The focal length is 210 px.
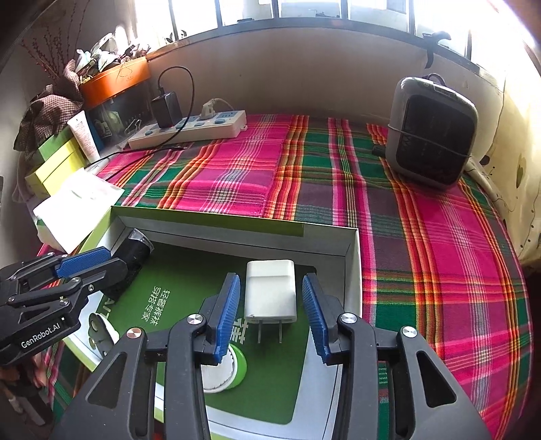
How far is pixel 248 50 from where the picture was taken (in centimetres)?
33.4

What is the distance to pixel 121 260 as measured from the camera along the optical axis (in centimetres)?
13.5

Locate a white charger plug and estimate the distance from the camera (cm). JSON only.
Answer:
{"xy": [270, 291], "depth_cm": 12.6}

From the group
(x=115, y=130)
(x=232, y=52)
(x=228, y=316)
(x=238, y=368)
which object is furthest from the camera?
(x=115, y=130)

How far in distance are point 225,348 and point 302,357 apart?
0.067m

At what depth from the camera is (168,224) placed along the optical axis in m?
0.176

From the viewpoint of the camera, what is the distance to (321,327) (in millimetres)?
76

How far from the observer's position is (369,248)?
0.549 feet

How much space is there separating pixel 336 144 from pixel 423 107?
0.152 m

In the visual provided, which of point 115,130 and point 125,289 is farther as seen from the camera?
point 115,130

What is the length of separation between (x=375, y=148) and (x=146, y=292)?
341mm

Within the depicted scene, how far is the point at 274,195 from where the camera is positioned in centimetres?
21.9

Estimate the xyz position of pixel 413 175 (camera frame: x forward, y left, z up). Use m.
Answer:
(0.215, -0.186, 0.067)

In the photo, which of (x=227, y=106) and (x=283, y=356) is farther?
(x=227, y=106)

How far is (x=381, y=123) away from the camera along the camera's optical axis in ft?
1.165

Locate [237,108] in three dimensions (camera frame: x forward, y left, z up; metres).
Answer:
(0.445, 0.077, 0.290)

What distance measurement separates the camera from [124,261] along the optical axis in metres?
0.145

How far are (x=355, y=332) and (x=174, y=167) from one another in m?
0.301
